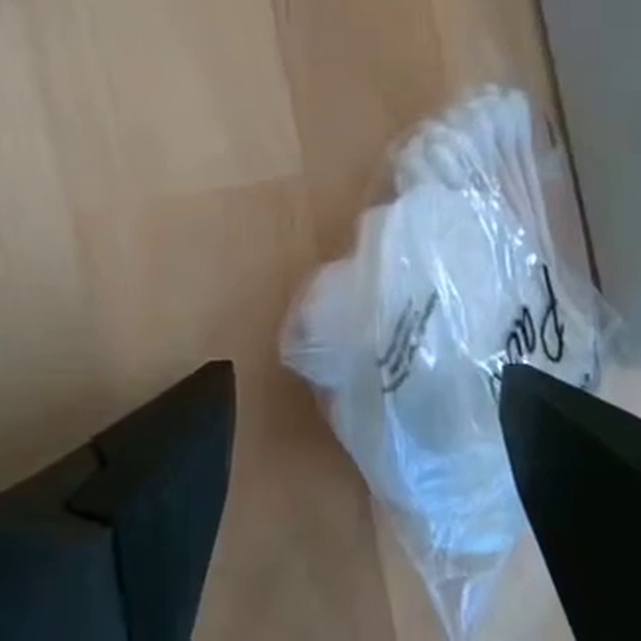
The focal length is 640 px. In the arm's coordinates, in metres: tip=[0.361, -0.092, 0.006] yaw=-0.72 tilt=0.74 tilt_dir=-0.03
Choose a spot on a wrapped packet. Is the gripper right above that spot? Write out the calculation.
Wrapped packet: pixel (447, 366)
Spot straight below the gripper: (323, 387)
Gap right in the image ≈ 0.026 m
Gap up in the image ≈ 0.003 m
Image right, in the arm's axes = (cos(yaw), sin(yaw)) = (cos(-0.72), sin(-0.72)) = (0.752, -0.659)
Image up, in the arm's axes = (-sin(yaw), cos(yaw)) = (0.659, 0.752)
Move = gap right * image right + gap up * image up = 0.026 * (0.752, -0.659) + 0.003 * (0.659, 0.752) = (0.022, -0.015) m
New position = tip + move = (0.361, -0.092) + (0.022, -0.015) = (0.383, -0.107) m
Distance to move = sqrt(0.022^2 + (-0.015)^2) = 0.027 m
Lined up (within 0.02 m)? 0.027 >= 0.02, so no
